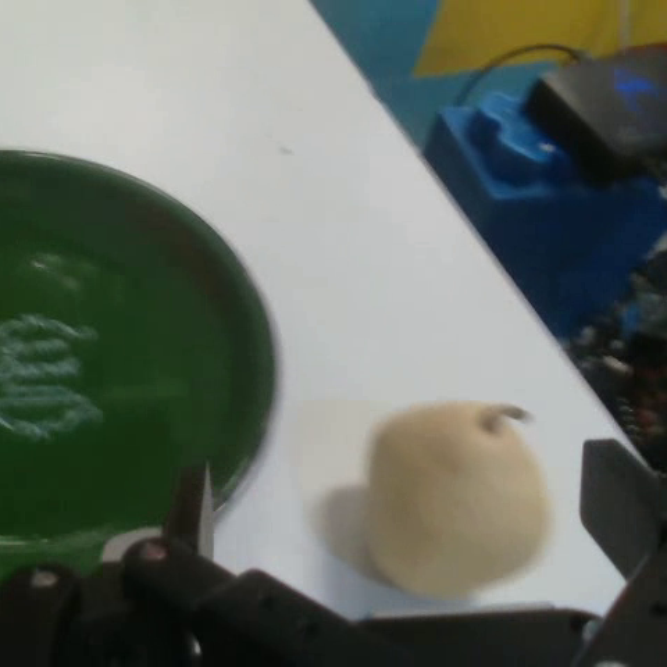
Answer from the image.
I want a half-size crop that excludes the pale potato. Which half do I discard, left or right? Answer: Right.
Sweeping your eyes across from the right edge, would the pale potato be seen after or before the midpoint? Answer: Before.
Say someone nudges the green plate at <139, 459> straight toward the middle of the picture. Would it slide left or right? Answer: Right.
